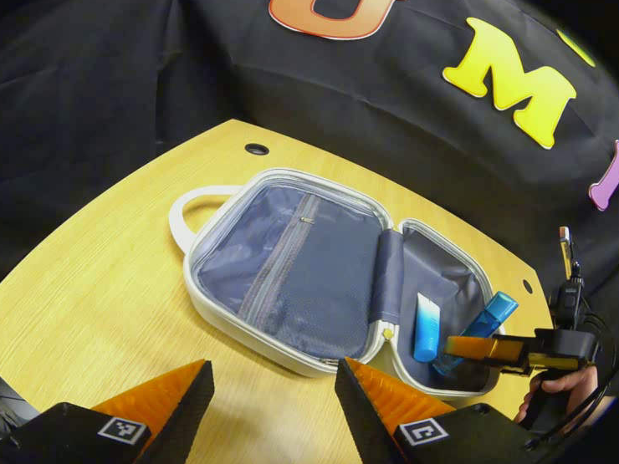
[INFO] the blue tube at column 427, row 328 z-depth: 31.0 cm
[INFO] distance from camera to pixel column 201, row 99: 58.3 cm
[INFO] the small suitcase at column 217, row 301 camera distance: 22.6 cm
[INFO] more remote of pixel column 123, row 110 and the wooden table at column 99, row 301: Pixel column 123, row 110
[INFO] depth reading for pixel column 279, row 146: 59.3 cm
